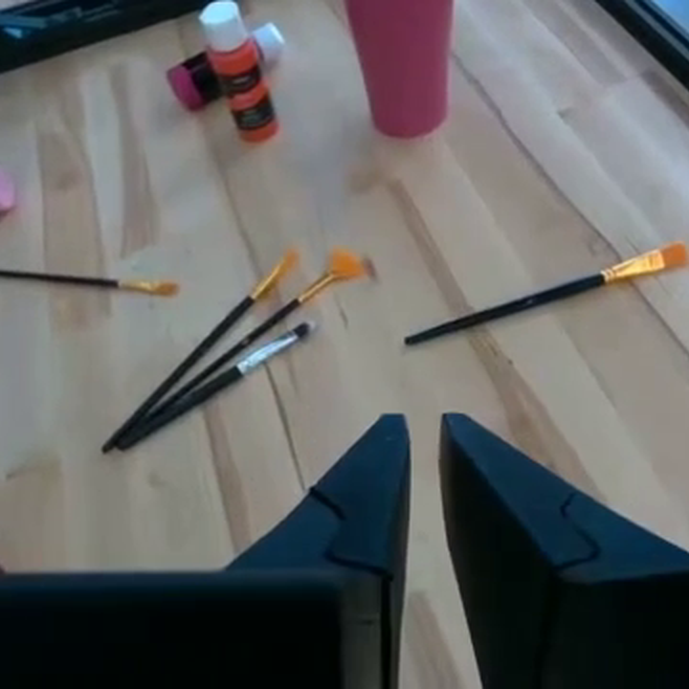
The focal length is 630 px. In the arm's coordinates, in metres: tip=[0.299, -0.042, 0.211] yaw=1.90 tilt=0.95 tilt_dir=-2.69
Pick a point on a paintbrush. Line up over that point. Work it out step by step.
Paintbrush: pixel (670, 257)
Where the gripper would land: (476, 633)
Error right in the image: about 0.137 m
Error up in the image: about 0.210 m
Image right, in the arm's axes = (cos(yaw), sin(yaw)) = (cos(1.90), sin(1.90)) = (-0.323, 0.946)
Image up, in the arm's axes = (-sin(yaw), cos(yaw)) = (-0.946, -0.323)
Move = error right * image right + error up * image up = 0.137 * (-0.323, 0.946) + 0.210 * (-0.946, -0.323) = (-0.243, 0.062) m
Target = tip + move = (0.299, -0.042) + (-0.243, 0.062) = (0.056, 0.020) m
Length of the move = sqrt((-0.243)^2 + 0.062^2) = 0.251 m
Lined up already (within 0.02 m)? 0.251 >= 0.02, so no
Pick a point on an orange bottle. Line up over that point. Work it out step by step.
Orange bottle: pixel (232, 50)
Where the gripper would land: (476, 633)
Error right in the image: about -0.133 m
Error up in the image: about 0.356 m
Image right, in the arm's axes = (cos(yaw), sin(yaw)) = (cos(1.90), sin(1.90)) = (-0.323, 0.946)
Image up, in the arm's axes = (-sin(yaw), cos(yaw)) = (-0.946, -0.323)
Move = error right * image right + error up * image up = -0.133 * (-0.323, 0.946) + 0.356 * (-0.946, -0.323) = (-0.294, -0.241) m
Target = tip + move = (0.299, -0.042) + (-0.294, -0.241) = (0.005, -0.283) m
Length of the move = sqrt((-0.294)^2 + (-0.241)^2) = 0.380 m
Lined up already (within 0.02 m)? 0.380 >= 0.02, so no
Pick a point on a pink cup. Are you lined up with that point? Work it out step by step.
Pink cup: pixel (399, 96)
Where the gripper would land: (476, 633)
Error right in the image: about -0.024 m
Error up in the image: about 0.344 m
Image right, in the arm's axes = (cos(yaw), sin(yaw)) = (cos(1.90), sin(1.90)) = (-0.323, 0.946)
Image up, in the arm's axes = (-sin(yaw), cos(yaw)) = (-0.946, -0.323)
Move = error right * image right + error up * image up = -0.024 * (-0.323, 0.946) + 0.344 * (-0.946, -0.323) = (-0.318, -0.134) m
Target = tip + move = (0.299, -0.042) + (-0.318, -0.134) = (-0.019, -0.176) m
Length of the move = sqrt((-0.318)^2 + (-0.134)^2) = 0.345 m
Lined up (within 0.02 m)? 0.345 >= 0.02, so no
